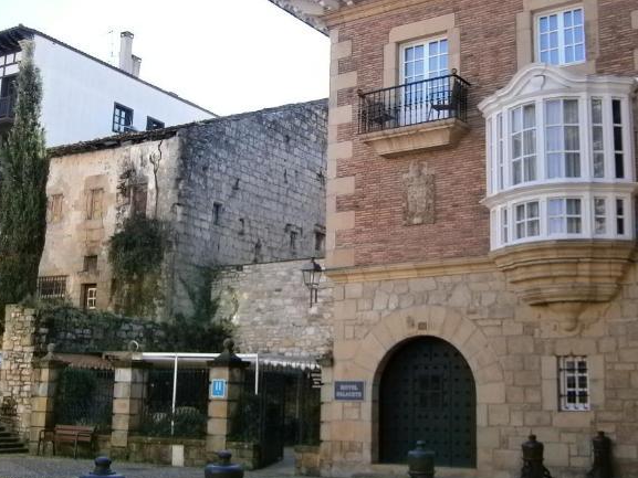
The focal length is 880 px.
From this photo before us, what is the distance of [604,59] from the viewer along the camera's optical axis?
44.9 ft

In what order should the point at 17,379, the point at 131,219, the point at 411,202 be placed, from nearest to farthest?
the point at 411,202 → the point at 17,379 → the point at 131,219

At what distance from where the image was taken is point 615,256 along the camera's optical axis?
12.7 m

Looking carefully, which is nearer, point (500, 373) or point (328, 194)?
point (500, 373)

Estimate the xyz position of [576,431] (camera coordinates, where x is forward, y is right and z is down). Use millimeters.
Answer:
(13025, 3880, 2897)

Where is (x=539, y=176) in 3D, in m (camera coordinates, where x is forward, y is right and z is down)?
(13.17, 3.35, -0.96)

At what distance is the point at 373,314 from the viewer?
50.6 feet

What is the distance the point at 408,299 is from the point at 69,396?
364 inches

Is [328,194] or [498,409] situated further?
[328,194]

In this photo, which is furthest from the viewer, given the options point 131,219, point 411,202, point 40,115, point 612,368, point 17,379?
point 40,115

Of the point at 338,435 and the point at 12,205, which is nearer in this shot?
the point at 338,435

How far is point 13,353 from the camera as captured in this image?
72.9 feet

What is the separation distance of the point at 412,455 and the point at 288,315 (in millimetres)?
16989

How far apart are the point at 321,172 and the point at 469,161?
18.8 meters

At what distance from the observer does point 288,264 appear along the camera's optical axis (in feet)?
84.4

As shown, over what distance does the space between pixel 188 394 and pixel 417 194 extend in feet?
23.8

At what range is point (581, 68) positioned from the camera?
13852mm

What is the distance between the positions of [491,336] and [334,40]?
22.0ft

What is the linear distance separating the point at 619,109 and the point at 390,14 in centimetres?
501

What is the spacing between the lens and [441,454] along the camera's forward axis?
14571 mm

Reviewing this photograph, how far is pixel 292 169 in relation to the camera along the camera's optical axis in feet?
105

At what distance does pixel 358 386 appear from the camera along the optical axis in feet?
49.9

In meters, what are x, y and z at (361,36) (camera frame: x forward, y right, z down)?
(16.62, 0.81, -3.85)
